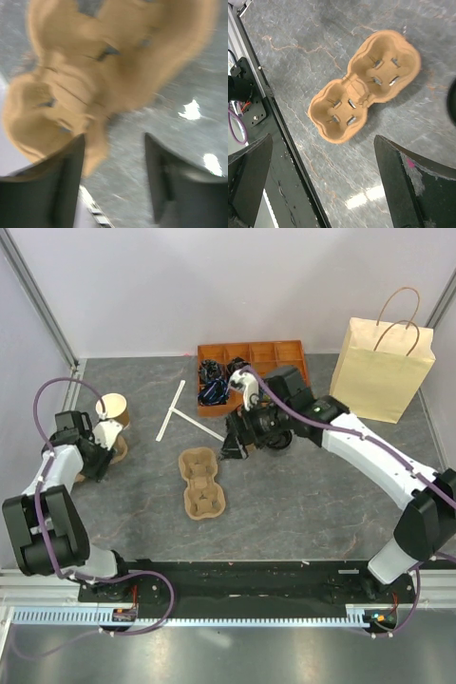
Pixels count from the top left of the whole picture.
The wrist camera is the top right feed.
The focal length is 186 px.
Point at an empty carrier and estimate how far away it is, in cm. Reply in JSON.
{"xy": [364, 85], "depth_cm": 31.7}
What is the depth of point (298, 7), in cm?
44.5
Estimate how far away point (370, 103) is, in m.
0.311
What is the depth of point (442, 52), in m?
0.298
